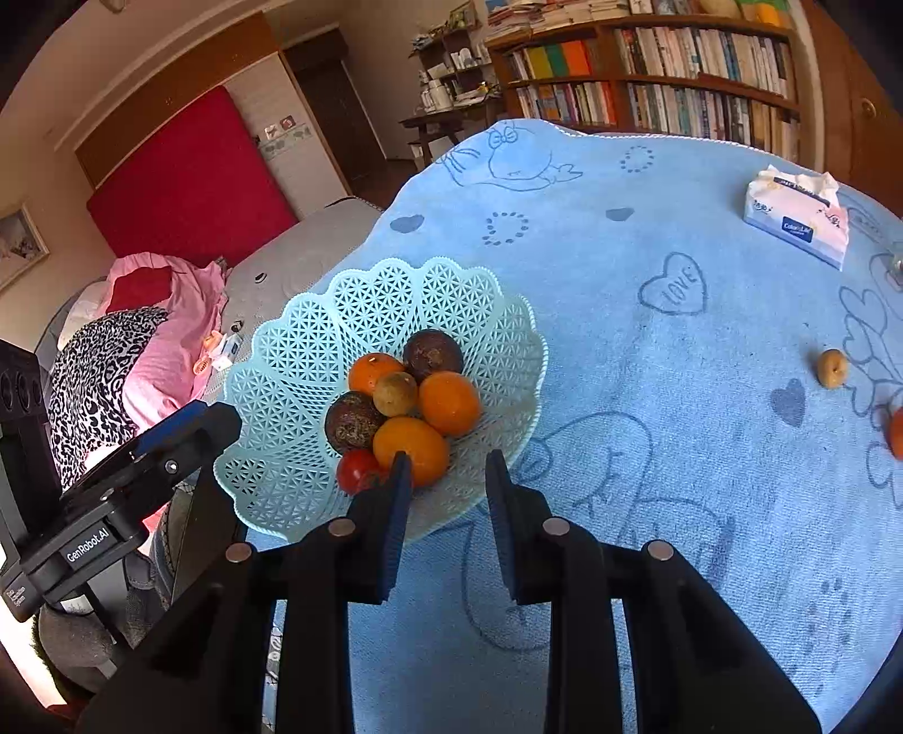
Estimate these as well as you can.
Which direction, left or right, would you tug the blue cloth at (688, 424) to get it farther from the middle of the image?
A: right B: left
A
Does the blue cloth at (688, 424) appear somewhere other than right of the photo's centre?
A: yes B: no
B
